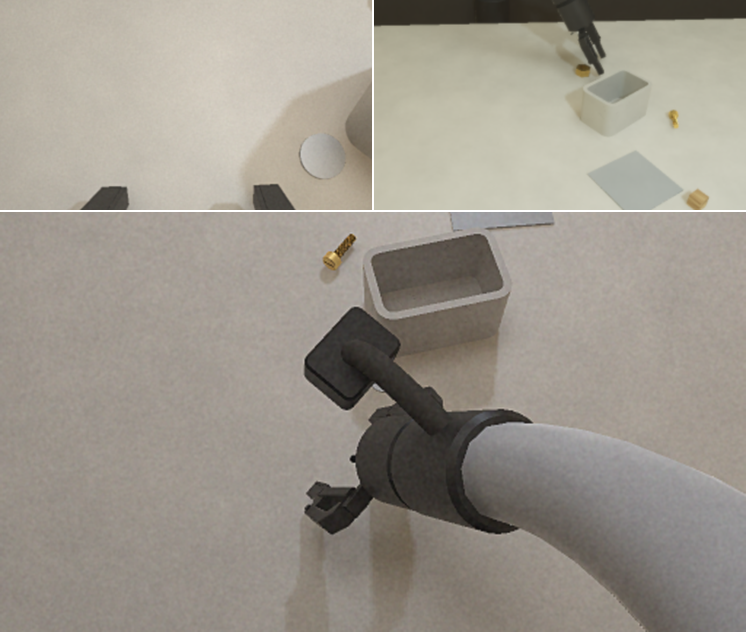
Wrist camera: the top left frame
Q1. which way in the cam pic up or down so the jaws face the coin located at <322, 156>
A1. up

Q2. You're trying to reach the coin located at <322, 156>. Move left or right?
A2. right

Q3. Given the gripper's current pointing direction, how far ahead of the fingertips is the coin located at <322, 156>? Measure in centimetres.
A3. 2.3 centimeters

